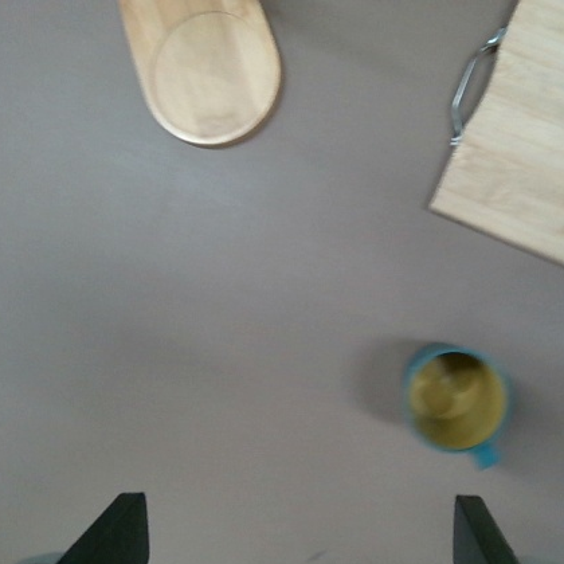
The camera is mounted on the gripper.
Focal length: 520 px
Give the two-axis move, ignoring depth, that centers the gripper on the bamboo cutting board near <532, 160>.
right: 190 millimetres and up: 186 millimetres
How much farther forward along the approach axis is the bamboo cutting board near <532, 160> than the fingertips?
322 millimetres
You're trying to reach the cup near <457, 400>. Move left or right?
right
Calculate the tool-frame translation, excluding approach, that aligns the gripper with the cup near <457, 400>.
right: 128 millimetres and down: 37 millimetres
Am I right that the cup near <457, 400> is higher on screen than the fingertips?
yes
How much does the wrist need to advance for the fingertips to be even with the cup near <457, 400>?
332 millimetres
